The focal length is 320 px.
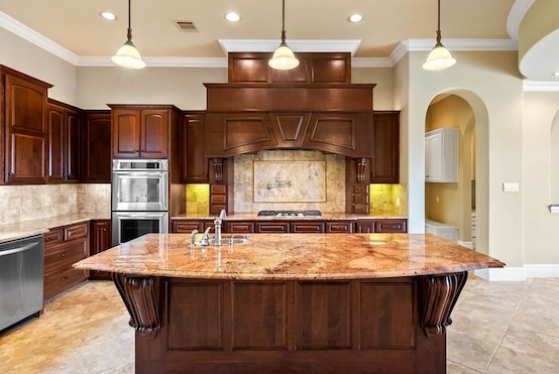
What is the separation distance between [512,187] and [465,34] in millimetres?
2206

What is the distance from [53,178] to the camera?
4.34 m

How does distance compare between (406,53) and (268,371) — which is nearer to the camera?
(268,371)

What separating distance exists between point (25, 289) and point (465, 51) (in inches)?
238

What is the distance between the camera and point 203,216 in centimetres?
465

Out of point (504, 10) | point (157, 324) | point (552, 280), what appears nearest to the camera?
point (157, 324)

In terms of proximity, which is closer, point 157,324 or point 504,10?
point 157,324

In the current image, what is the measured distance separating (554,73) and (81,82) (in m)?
6.78

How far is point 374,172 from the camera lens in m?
4.84

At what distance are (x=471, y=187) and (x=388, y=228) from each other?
99.7 inches

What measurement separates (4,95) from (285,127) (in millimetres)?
3158

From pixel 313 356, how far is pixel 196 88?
14.1ft

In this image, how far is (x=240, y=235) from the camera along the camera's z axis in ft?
9.62

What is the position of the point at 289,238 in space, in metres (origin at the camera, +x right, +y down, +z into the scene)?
(0.09, 0.45, 2.84)

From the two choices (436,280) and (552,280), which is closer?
(436,280)

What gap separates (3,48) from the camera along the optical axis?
152 inches

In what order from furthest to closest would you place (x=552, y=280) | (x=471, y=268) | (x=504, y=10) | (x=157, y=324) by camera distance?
(x=552, y=280) > (x=504, y=10) > (x=157, y=324) > (x=471, y=268)

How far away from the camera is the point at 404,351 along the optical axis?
91.7 inches

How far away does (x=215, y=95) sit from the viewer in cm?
455

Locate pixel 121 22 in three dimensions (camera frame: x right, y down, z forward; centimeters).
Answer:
(-196, -205, 398)

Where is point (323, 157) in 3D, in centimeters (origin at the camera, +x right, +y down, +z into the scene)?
(71, -47, 509)

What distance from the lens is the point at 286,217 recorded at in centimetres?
445

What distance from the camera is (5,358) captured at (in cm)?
275
